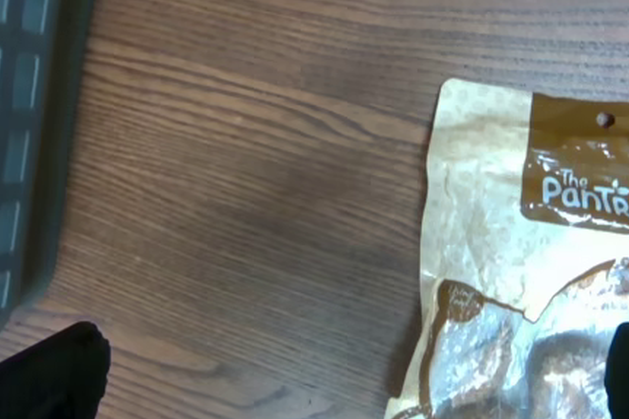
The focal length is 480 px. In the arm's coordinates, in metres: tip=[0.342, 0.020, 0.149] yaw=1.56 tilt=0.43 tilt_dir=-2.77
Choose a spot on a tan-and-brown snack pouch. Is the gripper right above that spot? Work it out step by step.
Tan-and-brown snack pouch: at (602, 202)
Where the gripper would land: (397, 230)
Gap right in the image ≈ 0.092 m
Gap up in the image ≈ 0.019 m
Image right, in the arm's axes = (cos(yaw), sin(yaw)) = (cos(1.56), sin(1.56)) = (0.011, 1.000)
Image up, in the arm's axes = (-sin(yaw), cos(yaw)) = (-1.000, 0.011)
Move = gap right · image right + gap up · image up = 0.092 · (0.011, 1.000) + 0.019 · (-1.000, 0.011) = (-0.018, 0.092) m
Target = tip + move = (0.342, 0.020) + (-0.018, 0.092) = (0.324, 0.112) m
Length of the move = √((-0.018)² + 0.092²) = 0.094 m
Lined up (within 0.02 m)? 0.094 ≥ 0.02, so no
